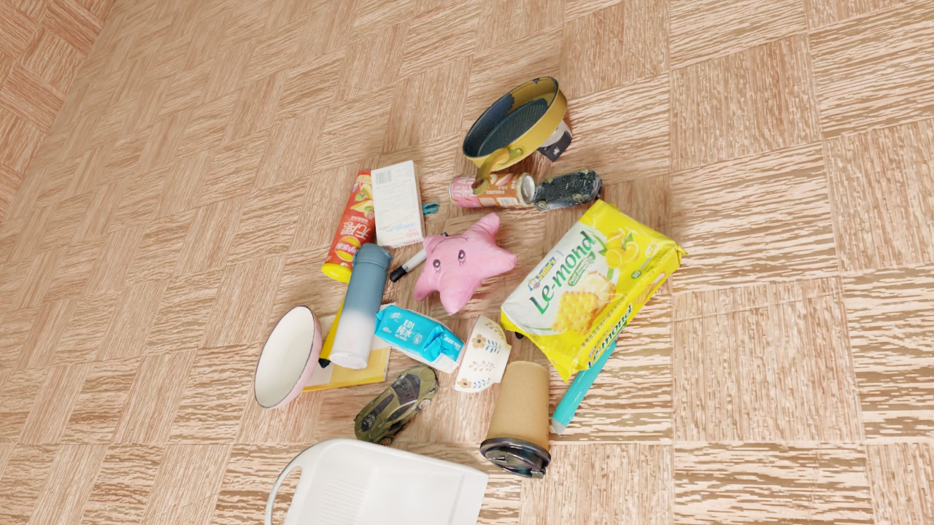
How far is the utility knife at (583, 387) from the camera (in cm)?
90.3
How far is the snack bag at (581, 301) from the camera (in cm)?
92.5
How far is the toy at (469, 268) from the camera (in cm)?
107.1
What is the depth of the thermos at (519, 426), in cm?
89.0
